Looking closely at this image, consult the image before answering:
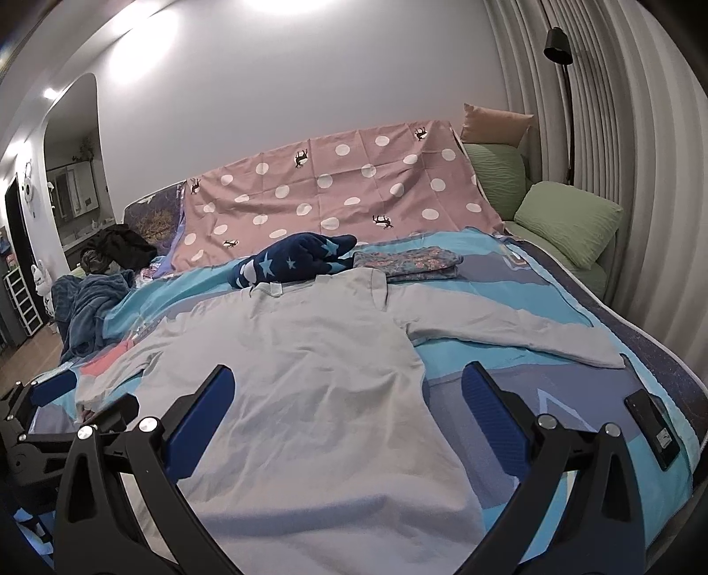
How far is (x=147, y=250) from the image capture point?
1.058 m

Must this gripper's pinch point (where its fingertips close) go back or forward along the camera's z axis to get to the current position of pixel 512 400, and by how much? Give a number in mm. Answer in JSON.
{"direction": "back", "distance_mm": 54}

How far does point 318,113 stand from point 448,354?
1.325 m

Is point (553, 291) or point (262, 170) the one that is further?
point (262, 170)

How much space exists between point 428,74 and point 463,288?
132.3 centimetres

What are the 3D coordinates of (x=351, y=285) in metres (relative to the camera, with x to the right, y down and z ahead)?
(-0.001, -0.003, 0.497)

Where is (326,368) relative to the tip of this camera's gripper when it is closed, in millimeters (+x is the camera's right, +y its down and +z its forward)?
(-32, 63, 192)

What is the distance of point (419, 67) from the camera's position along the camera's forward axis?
1077 mm

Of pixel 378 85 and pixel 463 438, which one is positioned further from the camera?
pixel 378 85

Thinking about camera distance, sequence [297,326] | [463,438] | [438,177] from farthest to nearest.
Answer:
[438,177]
[297,326]
[463,438]

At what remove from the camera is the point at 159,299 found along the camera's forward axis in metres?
0.754

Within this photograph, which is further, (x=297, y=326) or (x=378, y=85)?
(x=378, y=85)

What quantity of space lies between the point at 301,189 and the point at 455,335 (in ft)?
3.352

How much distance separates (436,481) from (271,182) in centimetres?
126.8

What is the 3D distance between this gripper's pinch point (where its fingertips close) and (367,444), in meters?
0.144

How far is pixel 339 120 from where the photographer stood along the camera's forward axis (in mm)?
1191

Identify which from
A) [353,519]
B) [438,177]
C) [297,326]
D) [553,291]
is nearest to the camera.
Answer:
[353,519]

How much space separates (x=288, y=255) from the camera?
564mm

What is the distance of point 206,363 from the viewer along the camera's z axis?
0.353 metres

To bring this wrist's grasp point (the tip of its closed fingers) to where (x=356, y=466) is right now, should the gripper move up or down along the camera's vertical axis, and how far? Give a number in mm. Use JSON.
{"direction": "down", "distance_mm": 121}

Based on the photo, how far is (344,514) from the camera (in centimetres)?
15.1

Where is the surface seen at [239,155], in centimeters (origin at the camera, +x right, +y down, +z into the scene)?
(-59.3, -69.5, 123.0)

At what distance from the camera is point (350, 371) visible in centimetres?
30.9

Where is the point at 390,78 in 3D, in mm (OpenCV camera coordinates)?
(202, -1096, 1105)

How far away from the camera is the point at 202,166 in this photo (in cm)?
123.6

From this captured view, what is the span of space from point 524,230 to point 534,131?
62.8 centimetres

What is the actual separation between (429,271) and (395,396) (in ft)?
1.010
